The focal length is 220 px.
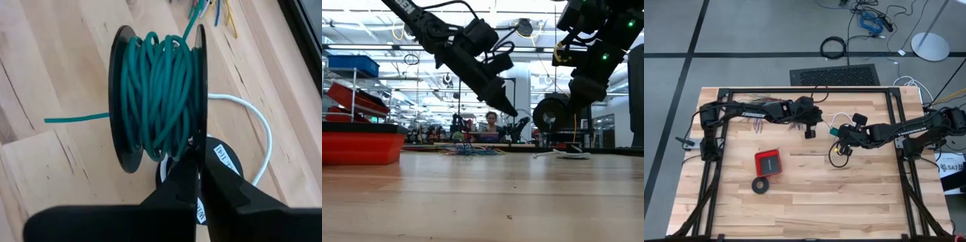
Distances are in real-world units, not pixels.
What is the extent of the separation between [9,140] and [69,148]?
3.9cm

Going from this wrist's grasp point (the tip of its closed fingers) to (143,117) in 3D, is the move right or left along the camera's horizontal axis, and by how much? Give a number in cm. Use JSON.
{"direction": "left", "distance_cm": 2.6}

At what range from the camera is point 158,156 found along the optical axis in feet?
0.318

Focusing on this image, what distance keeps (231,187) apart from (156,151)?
0.124ft

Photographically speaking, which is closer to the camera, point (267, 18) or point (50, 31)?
point (50, 31)

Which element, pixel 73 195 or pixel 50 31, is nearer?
pixel 73 195

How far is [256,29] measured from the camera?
0.896 ft

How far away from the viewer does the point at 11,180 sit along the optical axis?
15.6 cm

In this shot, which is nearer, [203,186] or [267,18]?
[203,186]

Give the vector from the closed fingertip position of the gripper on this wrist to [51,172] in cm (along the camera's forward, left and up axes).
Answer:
(5.7, 9.9, -1.9)

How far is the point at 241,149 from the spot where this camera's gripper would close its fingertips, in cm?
13.4

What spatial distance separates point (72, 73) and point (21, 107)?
46mm

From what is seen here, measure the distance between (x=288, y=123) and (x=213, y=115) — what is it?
0.363ft

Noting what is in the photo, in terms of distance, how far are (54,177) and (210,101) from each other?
6.12 inches

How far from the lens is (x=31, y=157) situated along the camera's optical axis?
0.163m

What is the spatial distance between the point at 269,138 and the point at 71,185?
0.660ft

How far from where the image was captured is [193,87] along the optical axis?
3.55 inches

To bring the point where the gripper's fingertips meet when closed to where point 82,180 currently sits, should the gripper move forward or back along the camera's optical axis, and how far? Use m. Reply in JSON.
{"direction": "forward", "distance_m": 0.062}

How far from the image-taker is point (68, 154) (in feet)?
0.562

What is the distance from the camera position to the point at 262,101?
250mm

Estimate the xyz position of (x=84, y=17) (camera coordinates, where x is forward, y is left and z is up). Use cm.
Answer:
(19.9, 6.8, 9.2)

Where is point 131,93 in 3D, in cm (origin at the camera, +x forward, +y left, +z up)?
(8.8, 1.2, 1.1)

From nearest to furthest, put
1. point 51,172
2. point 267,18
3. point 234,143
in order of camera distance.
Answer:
point 51,172, point 234,143, point 267,18

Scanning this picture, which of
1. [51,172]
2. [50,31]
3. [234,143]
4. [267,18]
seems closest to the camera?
[51,172]

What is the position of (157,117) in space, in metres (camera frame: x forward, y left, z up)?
(0.089, 0.001, 0.001)

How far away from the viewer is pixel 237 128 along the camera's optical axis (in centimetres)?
22.9

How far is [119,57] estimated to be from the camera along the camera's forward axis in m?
0.092
